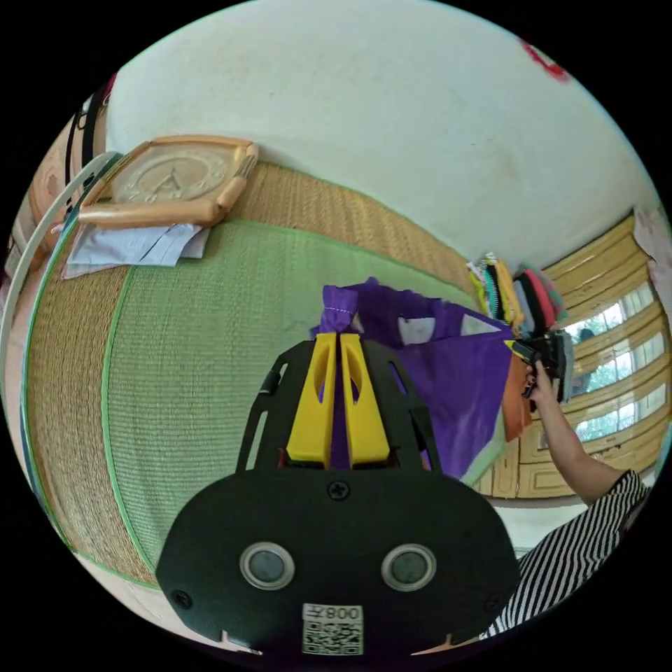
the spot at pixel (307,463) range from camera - 63 millimetres.
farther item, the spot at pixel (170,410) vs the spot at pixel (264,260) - The spot at pixel (264,260).
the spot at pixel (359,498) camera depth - 45 millimetres.
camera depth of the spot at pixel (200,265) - 289 millimetres.
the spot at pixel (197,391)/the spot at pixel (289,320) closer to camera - The spot at pixel (197,391).
